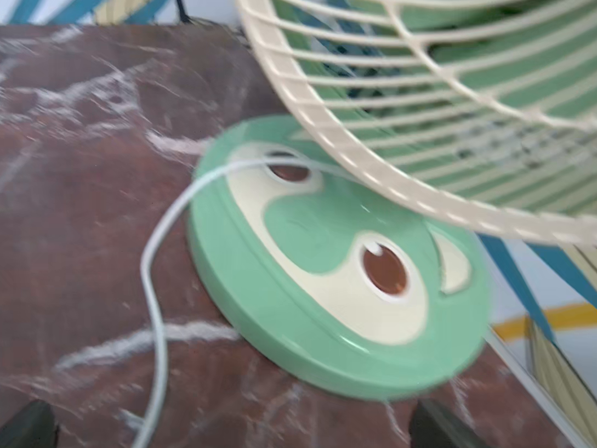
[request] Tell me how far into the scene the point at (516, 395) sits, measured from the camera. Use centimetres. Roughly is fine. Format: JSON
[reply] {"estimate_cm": 26}
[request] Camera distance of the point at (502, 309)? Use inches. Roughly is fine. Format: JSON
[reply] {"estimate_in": 14}
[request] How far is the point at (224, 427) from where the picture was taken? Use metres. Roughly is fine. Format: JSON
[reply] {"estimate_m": 0.18}
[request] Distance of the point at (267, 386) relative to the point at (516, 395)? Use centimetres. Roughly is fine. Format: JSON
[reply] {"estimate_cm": 16}
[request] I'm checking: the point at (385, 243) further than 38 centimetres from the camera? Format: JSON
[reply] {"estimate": false}
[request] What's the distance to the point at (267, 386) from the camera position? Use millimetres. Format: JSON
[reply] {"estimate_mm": 203}
